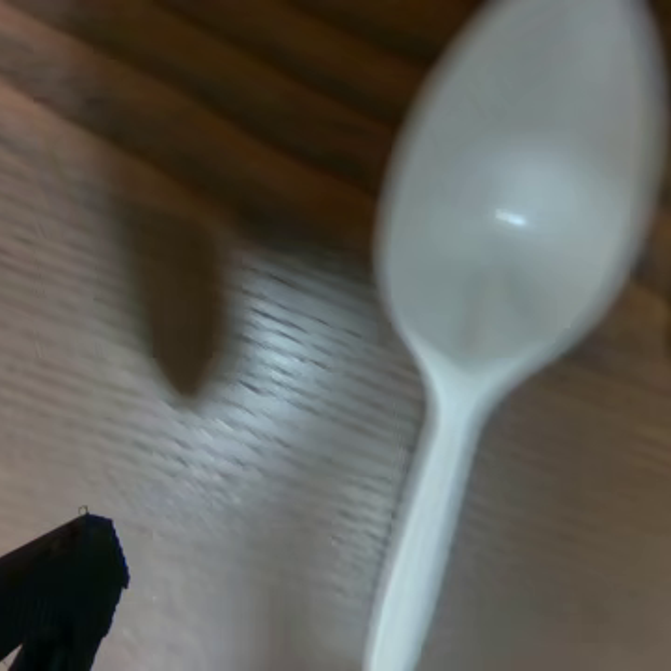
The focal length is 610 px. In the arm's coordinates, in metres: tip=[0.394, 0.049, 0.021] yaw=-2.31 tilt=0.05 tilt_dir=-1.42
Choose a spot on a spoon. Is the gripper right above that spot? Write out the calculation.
Spoon: pixel (526, 164)
Spot straight below the gripper: (387, 440)
Error right in the image ≈ 0.022 m
Error up in the image ≈ 0.056 m
Image right, in the arm's axes = (cos(yaw), sin(yaw)) = (cos(-2.31), sin(-2.31)) = (-0.674, -0.739)
Image up, in the arm's axes = (-sin(yaw), cos(yaw)) = (0.739, -0.674)
Move = error right × image right + error up × image up = 0.022 × (-0.674, -0.739) + 0.056 × (0.739, -0.674) = (0.027, -0.054) m
New position = tip + move = (0.394, 0.049) + (0.027, -0.054) = (0.421, -0.005) m
Distance to move = √(0.027² + (-0.054)²) = 0.060 m
Lined up (within 0.02 m)? 0.060 ≥ 0.02, so no
